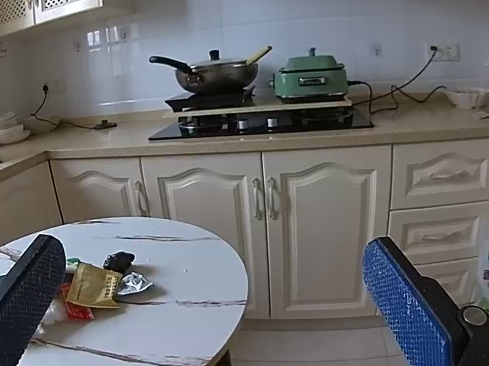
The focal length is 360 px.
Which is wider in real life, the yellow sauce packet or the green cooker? The green cooker
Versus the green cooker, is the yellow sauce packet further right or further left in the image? Left
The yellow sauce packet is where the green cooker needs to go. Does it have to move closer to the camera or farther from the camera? Closer
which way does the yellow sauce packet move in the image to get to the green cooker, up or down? Up
